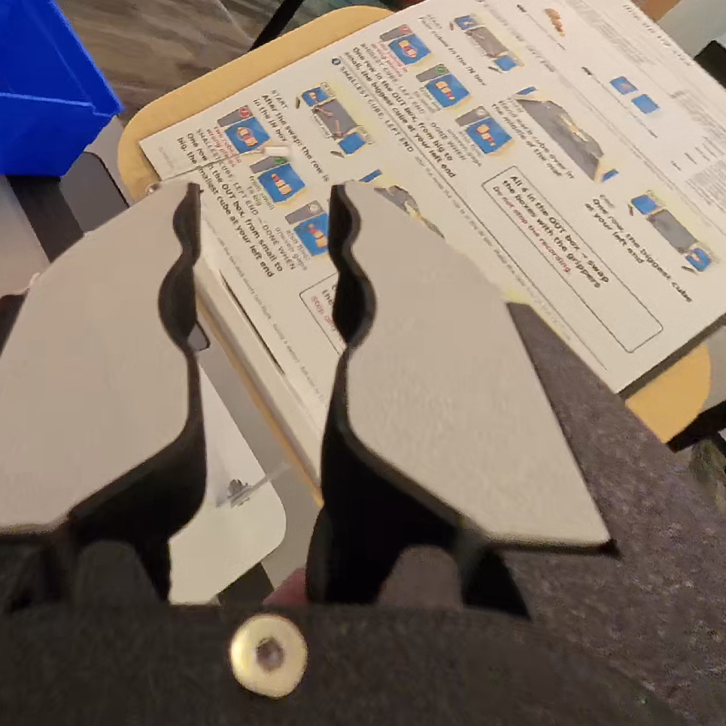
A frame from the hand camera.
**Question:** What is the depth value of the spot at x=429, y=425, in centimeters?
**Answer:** 7.9

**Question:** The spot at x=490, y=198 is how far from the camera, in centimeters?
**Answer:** 38.5

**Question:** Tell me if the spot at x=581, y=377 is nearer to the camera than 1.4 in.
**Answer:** no

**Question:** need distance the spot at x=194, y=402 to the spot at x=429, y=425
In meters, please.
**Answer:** 0.029

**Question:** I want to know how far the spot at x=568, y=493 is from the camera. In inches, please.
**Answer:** 2.9

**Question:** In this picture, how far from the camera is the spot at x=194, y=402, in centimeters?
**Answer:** 7.6

